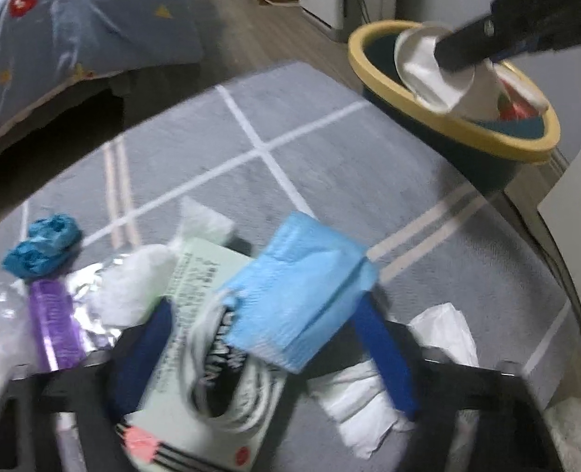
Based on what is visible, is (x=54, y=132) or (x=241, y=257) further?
(x=54, y=132)

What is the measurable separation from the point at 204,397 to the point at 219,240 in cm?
8.7

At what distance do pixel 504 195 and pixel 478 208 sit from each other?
417 millimetres

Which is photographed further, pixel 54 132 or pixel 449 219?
pixel 54 132

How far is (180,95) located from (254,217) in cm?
57.7

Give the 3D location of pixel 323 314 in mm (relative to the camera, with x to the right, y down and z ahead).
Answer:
(14, 33, 120)

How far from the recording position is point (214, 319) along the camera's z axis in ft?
0.424

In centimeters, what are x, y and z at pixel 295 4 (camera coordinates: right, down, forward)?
(5.5, -113.0, 107.5)

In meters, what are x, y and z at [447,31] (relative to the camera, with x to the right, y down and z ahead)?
(0.086, -0.104, 0.105)

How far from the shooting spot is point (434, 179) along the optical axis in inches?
7.60

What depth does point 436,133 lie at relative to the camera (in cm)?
20.3

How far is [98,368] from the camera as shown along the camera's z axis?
0.062 metres

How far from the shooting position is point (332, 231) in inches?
5.70

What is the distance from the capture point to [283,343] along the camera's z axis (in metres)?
0.110

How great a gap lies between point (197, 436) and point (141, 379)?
56mm

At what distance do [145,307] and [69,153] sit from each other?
0.743m

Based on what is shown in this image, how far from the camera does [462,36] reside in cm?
8.7

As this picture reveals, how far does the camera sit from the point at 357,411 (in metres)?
0.125

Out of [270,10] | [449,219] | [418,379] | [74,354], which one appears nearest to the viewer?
[418,379]

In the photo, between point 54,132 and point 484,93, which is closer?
point 484,93

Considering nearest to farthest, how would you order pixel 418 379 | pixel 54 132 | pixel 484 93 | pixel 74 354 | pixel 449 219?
pixel 418 379 → pixel 484 93 → pixel 74 354 → pixel 449 219 → pixel 54 132

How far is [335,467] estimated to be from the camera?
112mm

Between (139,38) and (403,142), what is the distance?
49.7cm
